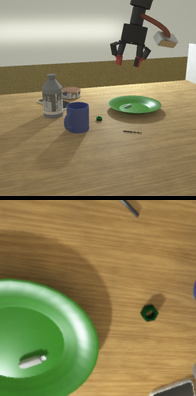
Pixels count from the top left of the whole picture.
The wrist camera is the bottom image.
Looking through the camera, the plug @ column 31, row 361 is about 13.0 inches away.
In this image, the depth of the plate @ column 6, row 335 is roughly 12.4 inches.
distance from the nut @ column 147, row 310 to the plate @ column 6, row 335 is roughly 7.0 inches
Between the surface at column 68, row 238 and the nut @ column 147, row 310, the greater distance from the camera belongs to the nut @ column 147, row 310.
The distance from the camera to the surface at column 6, row 259 is 10.9 inches.
The real-world distance between the surface at column 132, row 290 and the surface at column 92, row 282 is approximately 2.0 inches.
